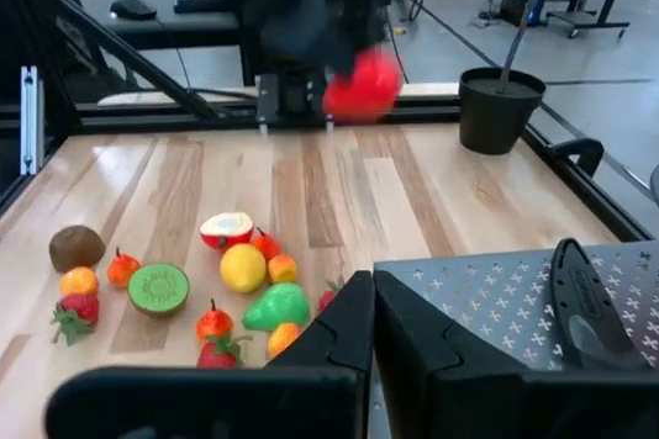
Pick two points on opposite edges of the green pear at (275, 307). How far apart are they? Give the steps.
True size ≈ 5.8 cm
Endpoints: (244, 312), (307, 302)
Size in the image = √((307 - 244)² + (312 - 302)²) = 64 px
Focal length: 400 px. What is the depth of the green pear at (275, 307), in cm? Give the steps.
Distance = focal length × true size / size in the image = 400 × 5.8 / 64 = 36.2 cm
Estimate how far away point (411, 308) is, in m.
0.078
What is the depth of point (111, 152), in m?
0.598
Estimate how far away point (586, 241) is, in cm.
46.3
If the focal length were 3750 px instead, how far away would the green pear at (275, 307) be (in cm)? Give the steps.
Distance = focal length × true size / size in the image = 3750 × 5.8 / 64 = 339.8 cm
